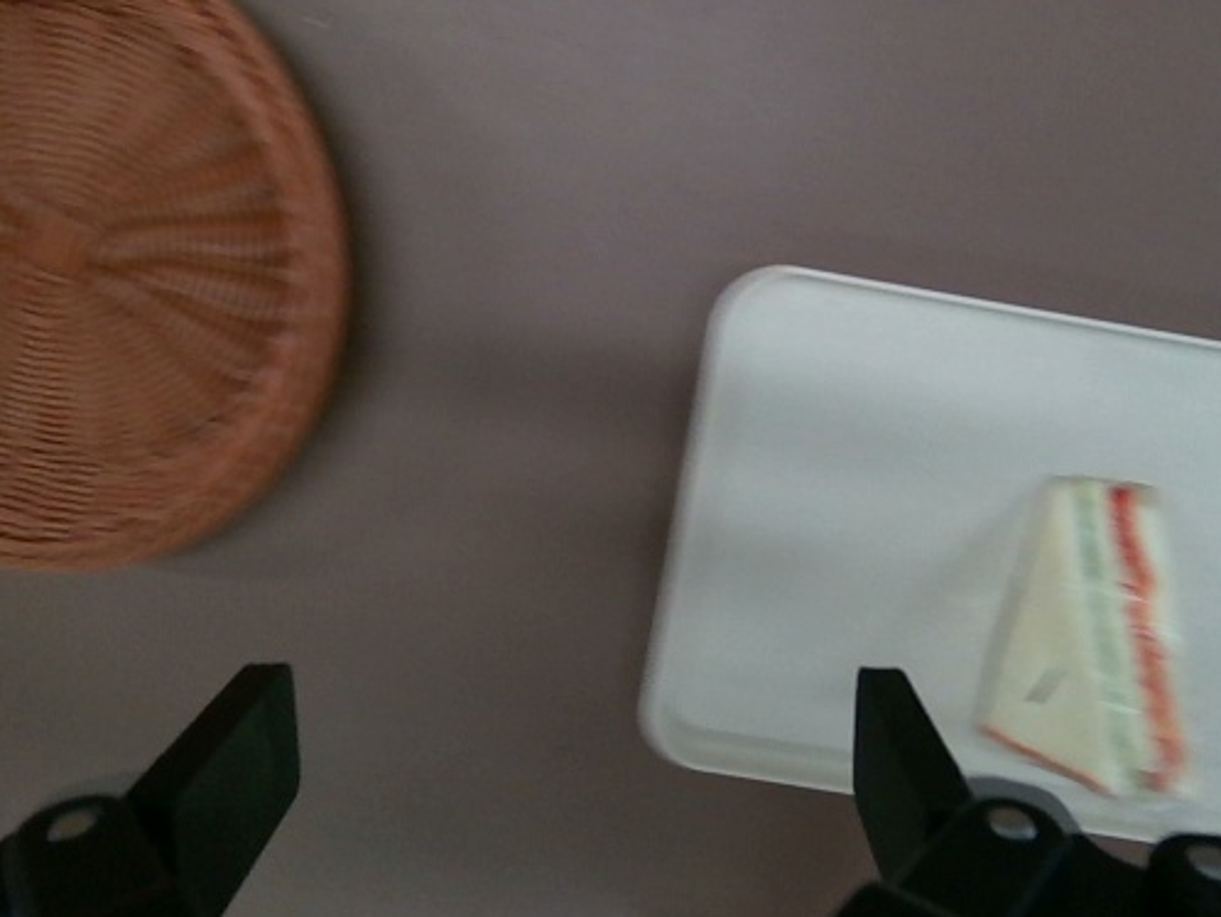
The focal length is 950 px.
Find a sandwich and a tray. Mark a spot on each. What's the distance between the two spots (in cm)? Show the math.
Sandwich: pixel (1094, 633), depth ≈ 47.9 cm
Tray: pixel (844, 484), depth ≈ 47.3 cm
Difference in the image plane ≈ 15.0 cm
Depth difference = 47.9 - 47.3 = 0.6 cm
Straight-line distance = sqrt(difference in the image plane^2 + depth difference^2) = sqrt(15.0^2 + 0.6^2) = 15.0 cm
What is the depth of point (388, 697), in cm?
50.2
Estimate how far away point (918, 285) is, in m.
0.455
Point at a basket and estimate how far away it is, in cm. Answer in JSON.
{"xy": [72, 236], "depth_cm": 44.7}
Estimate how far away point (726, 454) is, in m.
0.470
